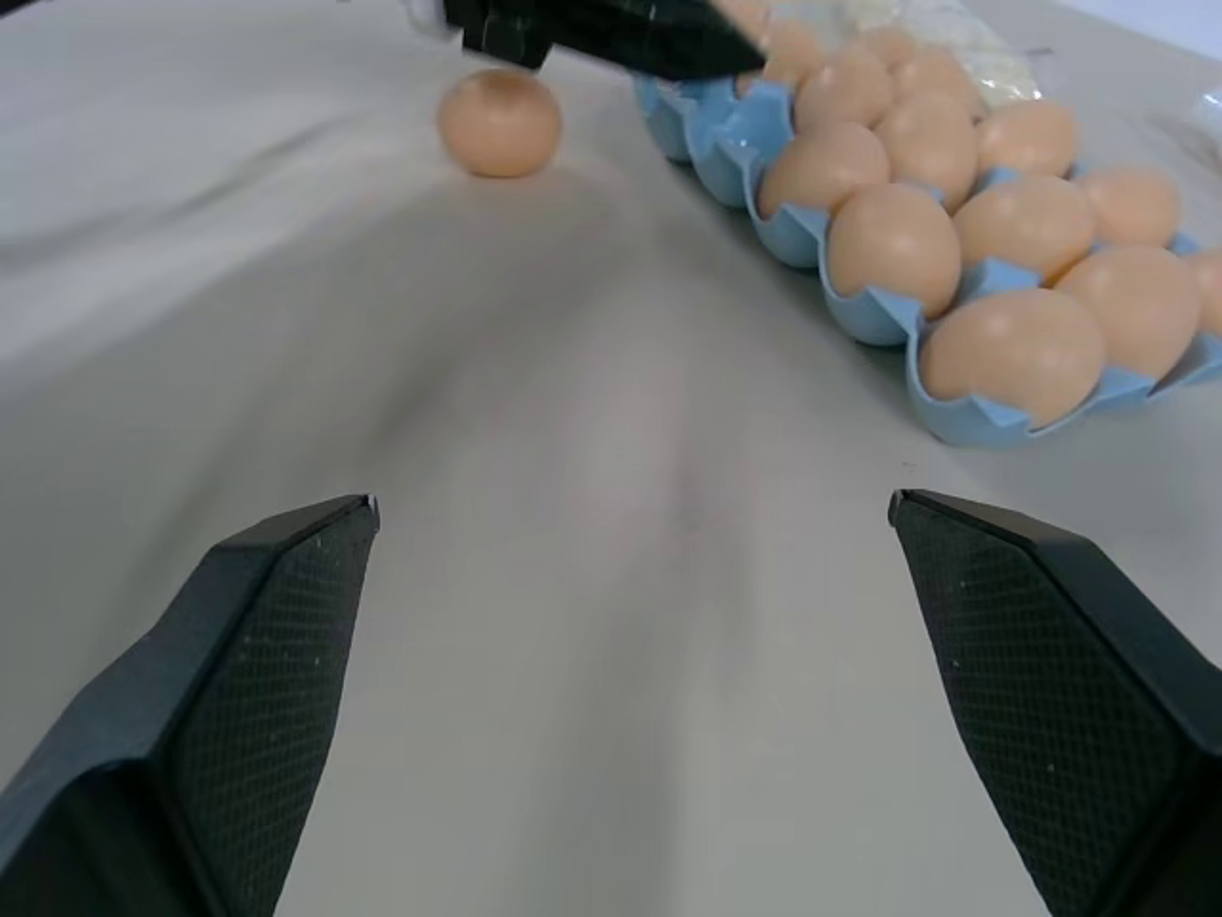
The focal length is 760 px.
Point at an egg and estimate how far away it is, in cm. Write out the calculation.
Position in the image: (1138, 291)
Opposite edges: (1103, 251), (1179, 357)
Span in pixels = √((1179 − 1103)² + (357 − 251)²) = 130 px
Physical span ≈ 3.8 cm
Distance from the camera = focal length × physical span / span in pixels = 760 × 3.8 / 130 = 22.2 cm
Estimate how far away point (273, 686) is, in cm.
7.0
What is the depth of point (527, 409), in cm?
22.2
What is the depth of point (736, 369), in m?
0.24
